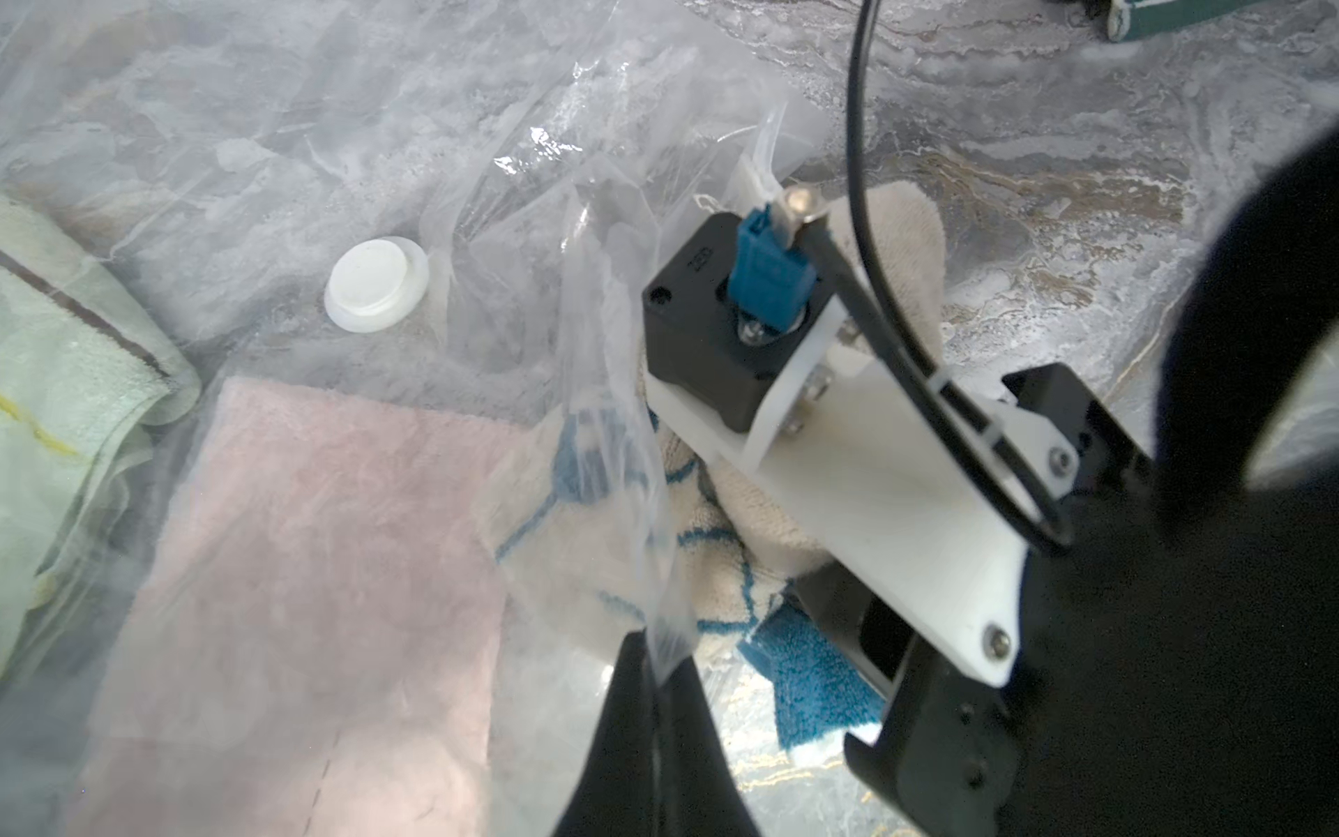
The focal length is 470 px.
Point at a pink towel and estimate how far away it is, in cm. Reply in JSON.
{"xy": [311, 579], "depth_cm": 23.3}
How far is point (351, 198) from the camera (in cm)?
26.4
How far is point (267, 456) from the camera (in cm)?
24.4
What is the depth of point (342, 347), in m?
0.251
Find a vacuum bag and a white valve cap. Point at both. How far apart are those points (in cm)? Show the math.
Vacuum bag: pixel (290, 144), depth: about 27.1 cm
White valve cap: pixel (374, 285), depth: about 25.4 cm
Gap in the image plane: about 10.0 cm
Depth gap = 27.1 - 25.4 = 1.7 cm
Straight-line distance = sqrt(gap in the image plane^2 + depth gap^2) = sqrt(10.0^2 + 1.7^2) = 10.1 cm
